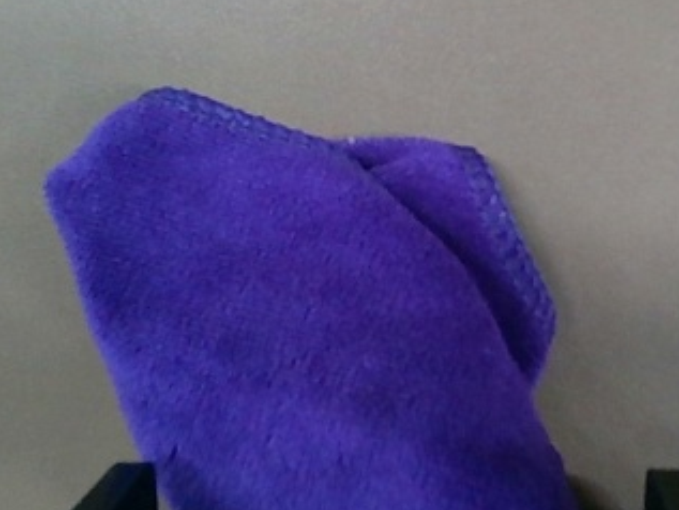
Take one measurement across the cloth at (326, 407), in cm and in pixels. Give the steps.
Real size ≈ 8.3 cm
Opposite edges: (142, 454), (549, 351)
Size in the image = √((549 - 142)² + (454 - 351)²) = 420 px
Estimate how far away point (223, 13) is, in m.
0.179
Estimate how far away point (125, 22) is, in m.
0.179
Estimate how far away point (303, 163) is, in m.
0.159
